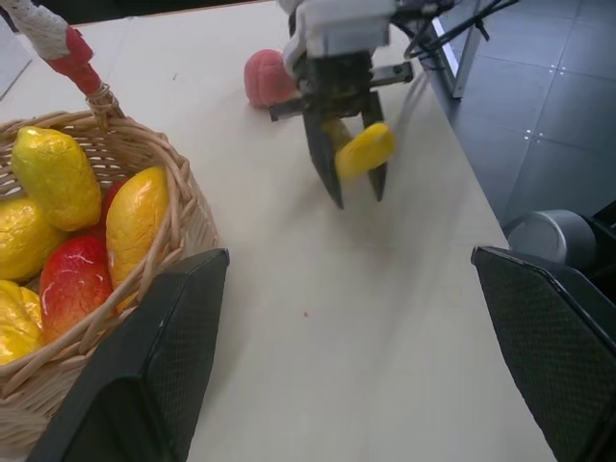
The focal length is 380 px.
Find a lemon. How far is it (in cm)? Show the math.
Pixel: (54, 172)
Edge pixels: (28, 127), (86, 226)
Apparent size = √((86 − 28)² + (226 − 127)²) = 115 px
Real size ≈ 7.6 cm
Depth = focal length × real size / apparent size = 380 × 7.6 / 115 = 25.1 cm
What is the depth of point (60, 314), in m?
0.230
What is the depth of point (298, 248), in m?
0.294
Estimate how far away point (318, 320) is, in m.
0.259
